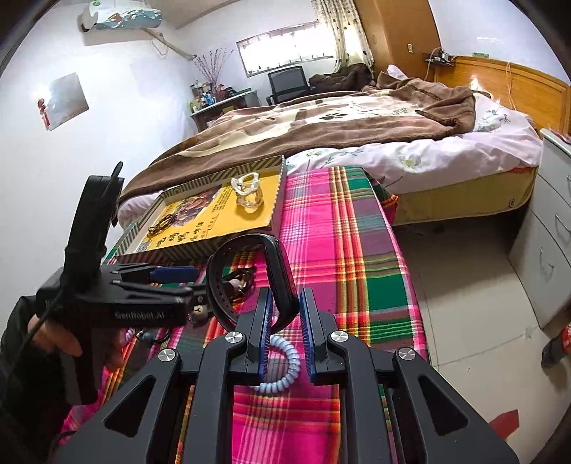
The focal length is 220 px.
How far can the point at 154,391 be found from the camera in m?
0.05

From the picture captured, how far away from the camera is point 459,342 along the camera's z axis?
467mm

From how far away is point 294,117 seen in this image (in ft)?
3.43

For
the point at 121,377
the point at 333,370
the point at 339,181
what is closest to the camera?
the point at 333,370

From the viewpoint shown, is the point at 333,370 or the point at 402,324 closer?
the point at 333,370

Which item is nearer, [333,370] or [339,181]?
[333,370]

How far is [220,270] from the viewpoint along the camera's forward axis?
13.6 cm

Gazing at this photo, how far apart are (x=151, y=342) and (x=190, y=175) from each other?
0.64m

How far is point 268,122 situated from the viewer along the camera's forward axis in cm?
100.6

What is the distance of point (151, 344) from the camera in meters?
0.21

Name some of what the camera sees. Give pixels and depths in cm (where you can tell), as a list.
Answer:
- black wristband (275, 268): 11.9 cm
- pale blue spiral hair tie (282, 364)
- plaid cloth (339, 250): 24.2 cm
- bed (357, 118): 82.3 cm

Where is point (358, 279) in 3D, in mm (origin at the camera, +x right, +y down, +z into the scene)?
(74, 39, 206)

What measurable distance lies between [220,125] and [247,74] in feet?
5.71

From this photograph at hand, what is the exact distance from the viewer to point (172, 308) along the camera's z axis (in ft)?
0.41

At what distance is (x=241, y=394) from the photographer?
149 mm

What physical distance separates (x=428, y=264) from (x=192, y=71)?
3.21 metres

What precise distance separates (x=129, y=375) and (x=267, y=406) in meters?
0.18

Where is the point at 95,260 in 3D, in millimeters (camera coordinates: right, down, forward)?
(-129, 14, 109)
